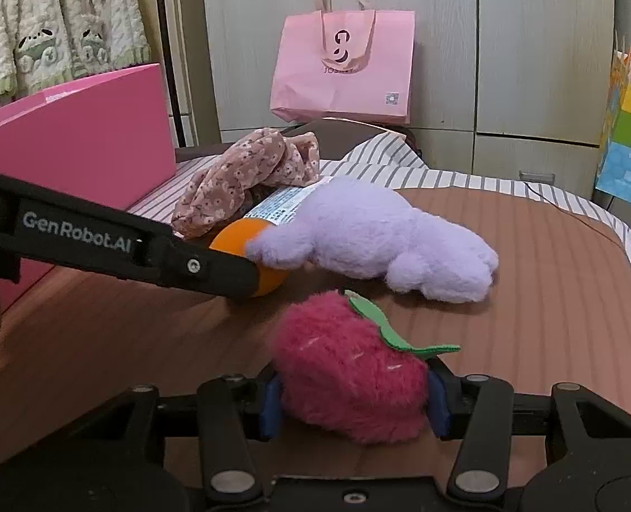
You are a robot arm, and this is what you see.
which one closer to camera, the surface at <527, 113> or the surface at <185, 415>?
the surface at <185, 415>
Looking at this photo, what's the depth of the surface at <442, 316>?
approx. 18.9 cm
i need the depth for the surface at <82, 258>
approx. 9.9 cm
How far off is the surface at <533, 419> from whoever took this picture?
approx. 7.9 cm
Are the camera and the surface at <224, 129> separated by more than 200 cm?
no
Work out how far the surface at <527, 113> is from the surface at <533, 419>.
approx. 100.3 cm
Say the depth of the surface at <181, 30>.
approx. 111.7 cm
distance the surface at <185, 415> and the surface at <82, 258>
approx. 4.9 cm
